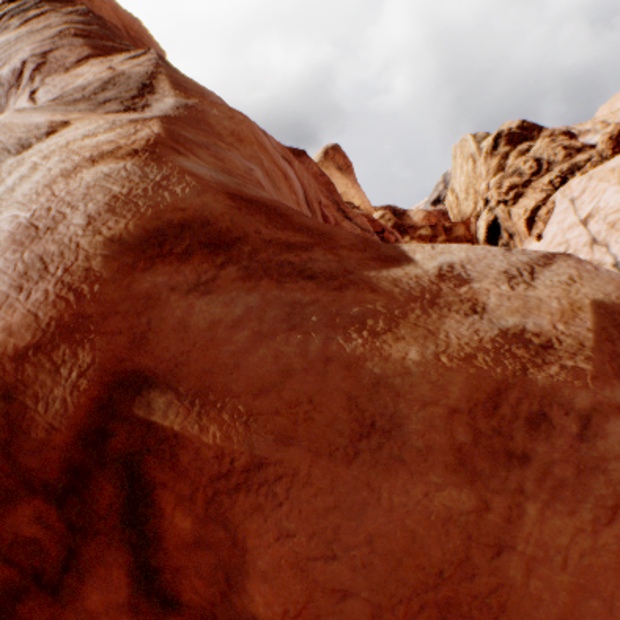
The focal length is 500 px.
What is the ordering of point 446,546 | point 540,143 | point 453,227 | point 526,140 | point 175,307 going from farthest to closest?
1. point 453,227
2. point 526,140
3. point 540,143
4. point 175,307
5. point 446,546

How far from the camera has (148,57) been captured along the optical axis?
849 cm

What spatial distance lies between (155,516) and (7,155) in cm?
460

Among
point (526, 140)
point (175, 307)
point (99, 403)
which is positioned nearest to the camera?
point (99, 403)

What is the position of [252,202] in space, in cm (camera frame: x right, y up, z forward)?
(-50, 87, 434)

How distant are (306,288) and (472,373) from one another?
1195mm

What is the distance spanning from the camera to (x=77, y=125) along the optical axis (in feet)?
18.3

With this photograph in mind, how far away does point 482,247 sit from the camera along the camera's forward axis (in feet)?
14.7

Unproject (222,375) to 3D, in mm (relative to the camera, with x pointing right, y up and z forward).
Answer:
(-547, -413, 3047)

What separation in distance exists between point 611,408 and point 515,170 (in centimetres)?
5352

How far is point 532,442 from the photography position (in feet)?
9.61

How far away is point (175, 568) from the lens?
2.78m

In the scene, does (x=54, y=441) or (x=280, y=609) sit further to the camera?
(x=54, y=441)

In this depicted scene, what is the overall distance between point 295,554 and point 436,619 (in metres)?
0.82

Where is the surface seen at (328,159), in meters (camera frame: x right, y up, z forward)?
(1.64, 17.25, 63.65)

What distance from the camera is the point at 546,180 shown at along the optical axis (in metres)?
48.8

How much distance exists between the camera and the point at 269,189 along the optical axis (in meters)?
6.10

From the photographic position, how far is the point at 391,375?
10.2 feet

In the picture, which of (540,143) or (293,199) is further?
(540,143)

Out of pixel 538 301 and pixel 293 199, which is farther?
pixel 293 199

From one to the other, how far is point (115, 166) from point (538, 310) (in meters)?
3.47

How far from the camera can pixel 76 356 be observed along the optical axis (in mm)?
3109

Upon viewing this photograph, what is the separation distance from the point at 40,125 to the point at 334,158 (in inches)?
2456
